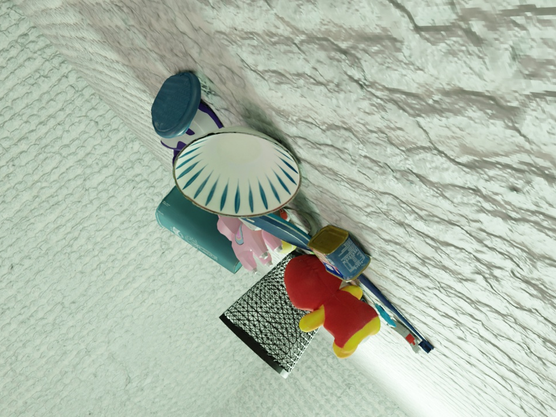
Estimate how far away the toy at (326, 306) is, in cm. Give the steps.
Edge pixels: (286, 265), (378, 332)
Actual span parallel to the image plane: about 22.0 cm
Apparent span = sqrt((378 - 286)^2 + (332 - 265)^2) = 114 px
Focal length: about 530 px
Depth = focal length * actual span / apparent span = 530 * 22.0 / 114 = 102.3 cm
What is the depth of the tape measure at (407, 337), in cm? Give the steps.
Edge pixels: (392, 319), (420, 348)
Actual span parallel to the image plane: about 7.7 cm
Apparent span = sqrt((420 - 392)^2 + (348 - 319)^2) = 40 px
Depth = focal length * actual span / apparent span = 530 * 7.7 / 40 = 102.0 cm
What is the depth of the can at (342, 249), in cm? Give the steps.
Edge pixels: (320, 229), (358, 276)
Actual span parallel to the image plane: about 9.3 cm
Apparent span = sqrt((358 - 320)^2 + (276 - 229)^2) = 60 px
Depth = focal length * actual span / apparent span = 530 * 9.3 / 60 = 82.2 cm
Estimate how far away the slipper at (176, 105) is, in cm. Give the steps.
Edge pixels: (192, 73), (160, 137)
Actual span parallel to the image plane: about 11.2 cm
Apparent span = sqrt((192 - 160)^2 + (137 - 73)^2) = 72 px
Depth = focal length * actual span / apparent span = 530 * 11.2 / 72 = 82.4 cm
